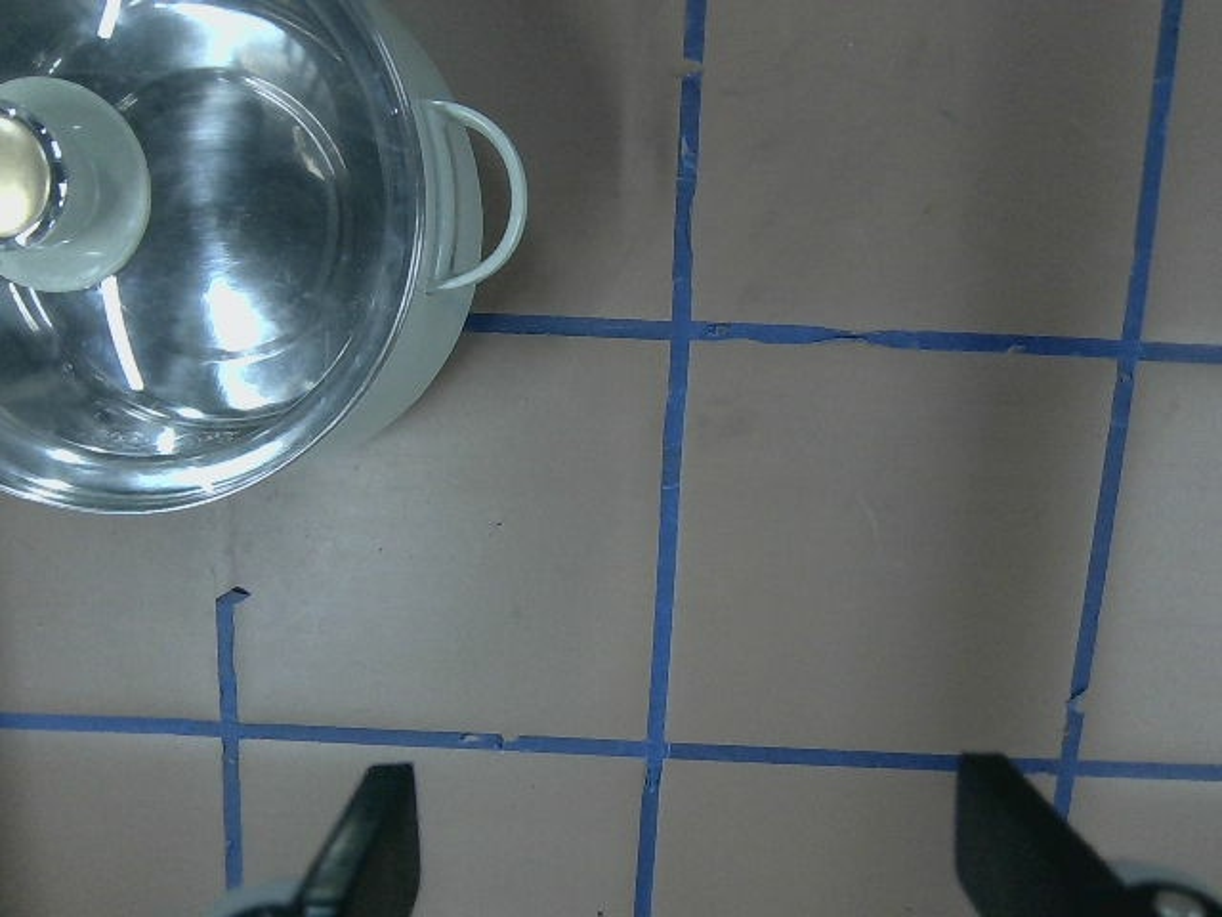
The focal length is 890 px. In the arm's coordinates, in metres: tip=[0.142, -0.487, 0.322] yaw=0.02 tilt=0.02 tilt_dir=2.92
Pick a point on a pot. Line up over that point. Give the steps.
Pot: at (243, 266)
Going straight down, the gripper lands at: (648, 501)
Offset right in the picture ≈ -0.180 m
Offset up in the picture ≈ 0.122 m
Picture right, in the arm's axes = (cos(yaw), sin(yaw)) = (cos(0.02), sin(0.02)) = (1.000, 0.020)
Picture up, in the arm's axes = (-sin(yaw), cos(yaw)) = (-0.020, 1.000)
Move = offset right · picture right + offset up · picture up = -0.180 · (1.000, 0.020) + 0.122 · (-0.020, 1.000) = (-0.182, 0.118) m
Goal = tip + move = (0.142, -0.487) + (-0.182, 0.118) = (-0.040, -0.369) m
Distance to move = √((-0.182)² + 0.118²) = 0.217 m
Lined up to begin with (within 0.02 m)? 0.217 ≥ 0.02, so no
